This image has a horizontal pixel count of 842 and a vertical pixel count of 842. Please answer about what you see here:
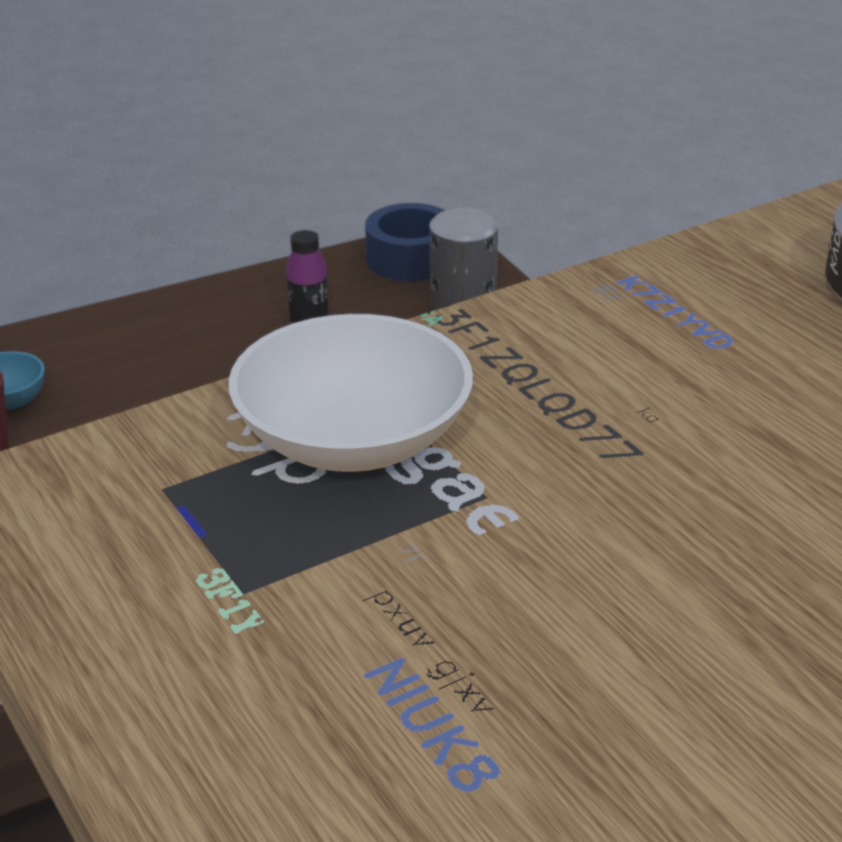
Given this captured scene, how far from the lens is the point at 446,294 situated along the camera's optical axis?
163.3 cm

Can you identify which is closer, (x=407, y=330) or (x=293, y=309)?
(x=407, y=330)

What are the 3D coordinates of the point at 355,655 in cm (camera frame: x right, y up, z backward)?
(-2.1, -7.4, -47.2)

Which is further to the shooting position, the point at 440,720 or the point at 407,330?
the point at 407,330

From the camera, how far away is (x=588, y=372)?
0.60 meters

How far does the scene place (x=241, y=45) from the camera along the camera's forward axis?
3491 mm

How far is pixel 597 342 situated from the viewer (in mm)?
623

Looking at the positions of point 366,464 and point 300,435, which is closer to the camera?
point 366,464

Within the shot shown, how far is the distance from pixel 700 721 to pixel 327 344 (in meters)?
0.22

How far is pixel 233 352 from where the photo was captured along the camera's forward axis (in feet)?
5.29

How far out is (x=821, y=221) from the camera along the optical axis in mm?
710

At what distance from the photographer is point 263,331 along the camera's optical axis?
164.6 cm

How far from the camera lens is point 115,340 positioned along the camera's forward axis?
1.63 m

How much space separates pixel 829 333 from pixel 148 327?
3.714 feet

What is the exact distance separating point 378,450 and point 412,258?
1.21m

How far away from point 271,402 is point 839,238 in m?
0.25

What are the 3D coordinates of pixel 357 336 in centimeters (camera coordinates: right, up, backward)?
(-2.5, 3.3, -59.0)
